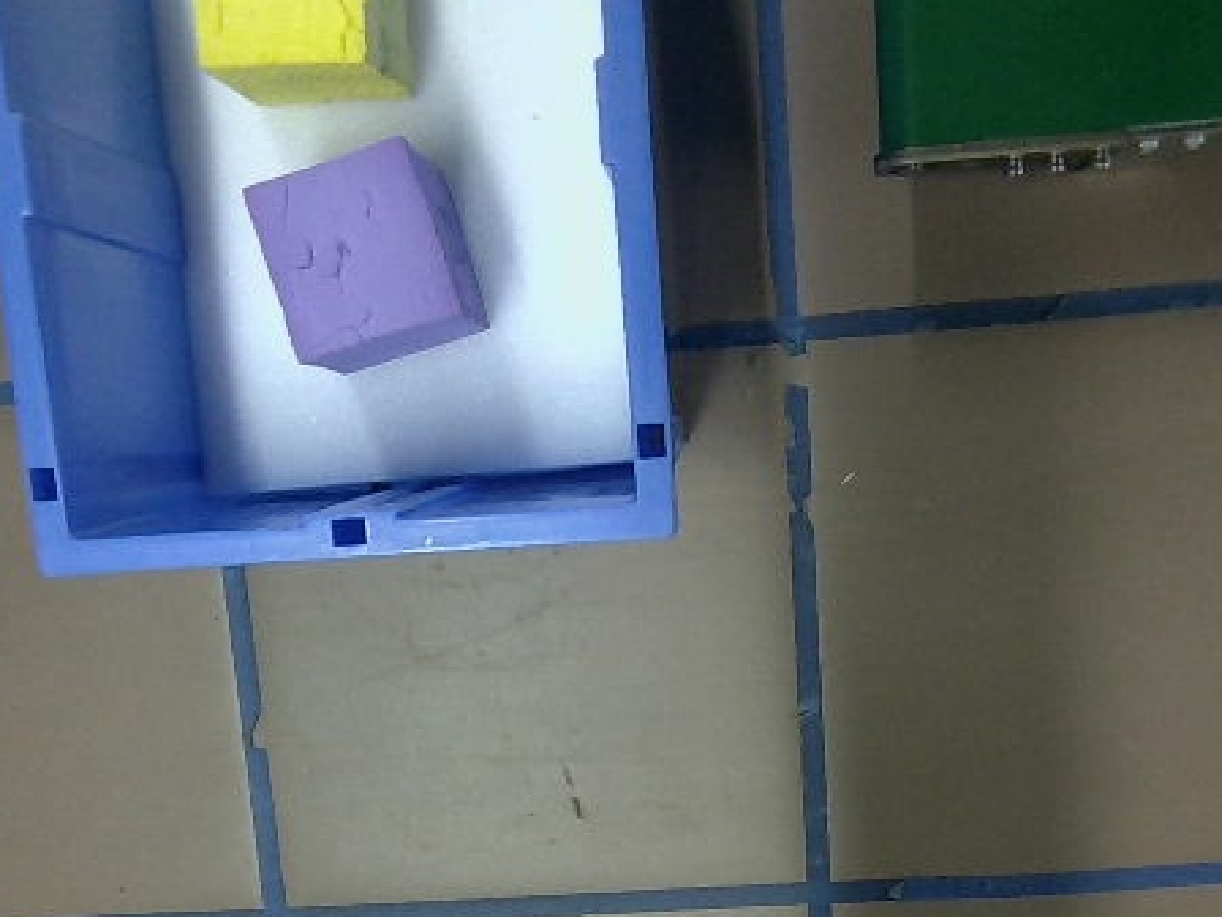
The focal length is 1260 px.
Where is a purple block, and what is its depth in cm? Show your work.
Pixel: (357, 232)
Edges: (336, 159), (400, 356)
Size in the image = √((400 - 336)² + (356 - 159)²) = 207 px
Real size ≈ 6.9 cm
Distance = focal length × real size / size in the image = 1260 × 6.9 / 207 = 42.0 cm
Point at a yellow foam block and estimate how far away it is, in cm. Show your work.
Pixel: (289, 44)
Edges: (200, 47), (406, 47)
Size in the image = 406 - 200 = 206 px
Real size ≈ 7.2 cm
Distance = focal length × real size / size in the image = 1260 × 7.2 / 206 = 44.0 cm
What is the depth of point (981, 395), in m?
0.502
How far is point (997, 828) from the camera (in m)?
0.535
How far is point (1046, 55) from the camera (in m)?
0.412
